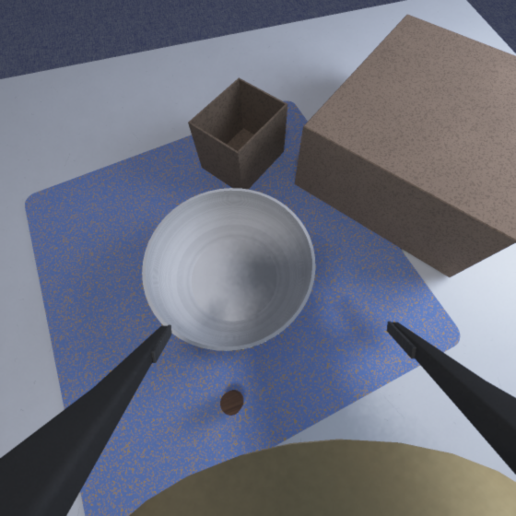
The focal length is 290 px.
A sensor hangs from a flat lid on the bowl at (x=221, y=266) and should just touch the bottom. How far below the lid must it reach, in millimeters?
49 mm

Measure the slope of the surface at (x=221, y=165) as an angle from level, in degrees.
90 degrees

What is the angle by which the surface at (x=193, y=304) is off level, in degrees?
38 degrees

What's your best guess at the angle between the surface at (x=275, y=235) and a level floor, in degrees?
50 degrees

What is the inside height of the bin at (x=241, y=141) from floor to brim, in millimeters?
69 mm

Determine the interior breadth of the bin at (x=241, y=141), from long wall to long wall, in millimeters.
64 mm

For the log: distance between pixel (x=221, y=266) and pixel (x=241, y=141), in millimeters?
178 mm

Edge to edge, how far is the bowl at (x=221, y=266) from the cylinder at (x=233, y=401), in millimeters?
38 mm

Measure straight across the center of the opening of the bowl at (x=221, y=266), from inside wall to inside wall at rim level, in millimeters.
147 mm

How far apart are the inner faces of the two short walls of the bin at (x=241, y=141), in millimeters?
79 mm

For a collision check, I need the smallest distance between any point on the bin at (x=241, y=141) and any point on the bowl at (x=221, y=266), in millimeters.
31 mm

